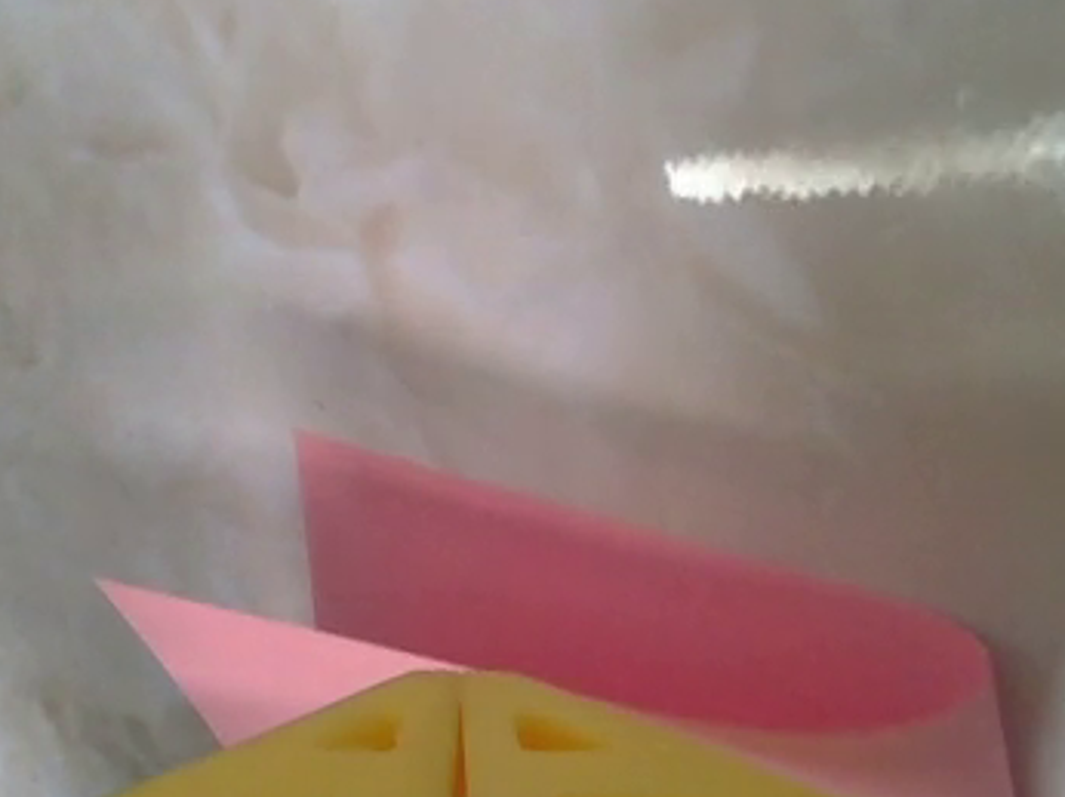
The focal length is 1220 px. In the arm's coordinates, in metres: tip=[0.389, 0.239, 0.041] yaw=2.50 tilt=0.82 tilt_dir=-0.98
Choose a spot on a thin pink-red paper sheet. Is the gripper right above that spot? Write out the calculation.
Thin pink-red paper sheet: pixel (844, 687)
Going straight down, the gripper lands at: (704, 592)
Error right in the image ~ 0.014 m
Error up in the image ~ -0.004 m
Image right, in the arm's axes = (cos(yaw), sin(yaw)) = (cos(2.50), sin(2.50)) = (-0.801, 0.598)
Image up, in the arm's axes = (-sin(yaw), cos(yaw)) = (-0.598, -0.801)
Move = error right * image right + error up * image up = 0.014 * (-0.801, 0.598) + (-0.004) * (-0.598, -0.801) = (-0.009, 0.012) m
New position = tip + move = (0.389, 0.239) + (-0.009, 0.012) = (0.380, 0.251) m
Distance to move = sqrt((-0.009)**2 + 0.012**2) = 0.015 m
Lined up (within 0.02 m)? 0.015 < 0.02, so yes
